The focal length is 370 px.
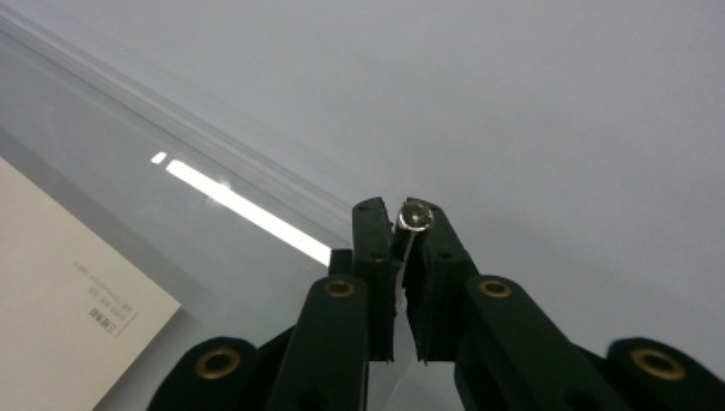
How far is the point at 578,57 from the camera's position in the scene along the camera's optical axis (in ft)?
0.619

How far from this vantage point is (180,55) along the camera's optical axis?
183 millimetres

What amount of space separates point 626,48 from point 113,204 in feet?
0.835

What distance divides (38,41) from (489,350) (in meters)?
0.244

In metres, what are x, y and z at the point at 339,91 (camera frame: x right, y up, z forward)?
(-0.010, 0.054, 0.175)

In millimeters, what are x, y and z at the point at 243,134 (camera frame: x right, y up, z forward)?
(-52, 32, 163)

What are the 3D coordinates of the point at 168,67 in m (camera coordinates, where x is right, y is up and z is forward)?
(-0.094, 0.067, 0.179)

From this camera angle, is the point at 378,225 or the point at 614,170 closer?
the point at 378,225

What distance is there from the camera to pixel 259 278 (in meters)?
0.136

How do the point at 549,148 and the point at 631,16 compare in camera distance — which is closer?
the point at 549,148

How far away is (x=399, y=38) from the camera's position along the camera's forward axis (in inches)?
7.52

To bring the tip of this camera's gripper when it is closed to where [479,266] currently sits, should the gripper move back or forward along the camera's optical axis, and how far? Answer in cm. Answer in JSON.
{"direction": "forward", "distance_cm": 2.7}

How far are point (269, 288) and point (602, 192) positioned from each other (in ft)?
0.461

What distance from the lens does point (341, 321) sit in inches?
2.50

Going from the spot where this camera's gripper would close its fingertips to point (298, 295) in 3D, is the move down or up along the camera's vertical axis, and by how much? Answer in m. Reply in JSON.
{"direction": "down", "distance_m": 0.024}

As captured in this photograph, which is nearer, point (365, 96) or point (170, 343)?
point (170, 343)

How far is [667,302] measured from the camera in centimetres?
13.5

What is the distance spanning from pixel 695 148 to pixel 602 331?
0.334ft

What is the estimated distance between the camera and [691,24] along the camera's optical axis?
0.200 m

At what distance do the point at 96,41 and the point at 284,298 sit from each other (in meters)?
0.166

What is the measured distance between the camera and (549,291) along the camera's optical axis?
0.136m

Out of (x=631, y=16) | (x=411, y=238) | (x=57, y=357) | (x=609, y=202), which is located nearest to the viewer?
(x=411, y=238)

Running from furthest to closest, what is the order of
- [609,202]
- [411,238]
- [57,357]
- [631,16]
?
[631,16] → [609,202] → [57,357] → [411,238]

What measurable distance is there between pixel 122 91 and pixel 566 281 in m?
0.208

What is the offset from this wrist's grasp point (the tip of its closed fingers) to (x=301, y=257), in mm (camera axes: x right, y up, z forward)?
(-31, -11, 27)

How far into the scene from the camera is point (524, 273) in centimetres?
13.9

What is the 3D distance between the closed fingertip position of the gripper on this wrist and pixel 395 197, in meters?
0.041
